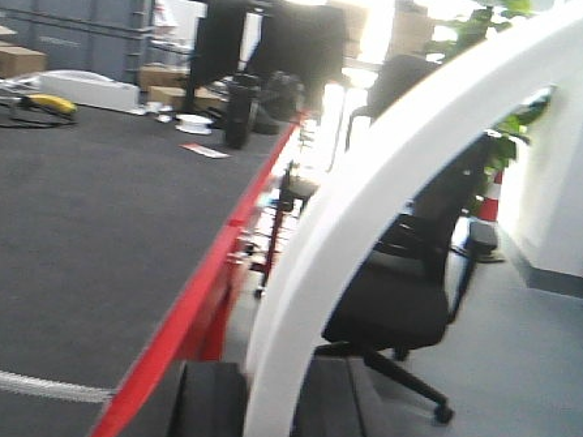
Operator: How much extra distance from the camera does the spot at (x=209, y=165) have compared with the PVC pipe at (x=295, y=287) (cm)? A rough figure will do. Number only.
Robot: 148
Operator: Is the spot at (x=25, y=377) farther from the camera than the spot at (x=582, y=388)? True or false?
Robot: false
Operator: camera distance: the spot at (x=89, y=33) less than the counter at (x=8, y=261)? True or false?
Robot: false
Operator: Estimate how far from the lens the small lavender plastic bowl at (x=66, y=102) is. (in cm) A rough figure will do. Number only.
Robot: not in the image
Operator: Locate a black office chair with one point.
Robot: (x=399, y=287)
Operator: The spot at (x=56, y=331) and the spot at (x=172, y=151): distance (cm)? A rough figure will do. Number only.
Robot: 90
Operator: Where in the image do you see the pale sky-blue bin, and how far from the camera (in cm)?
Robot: not found
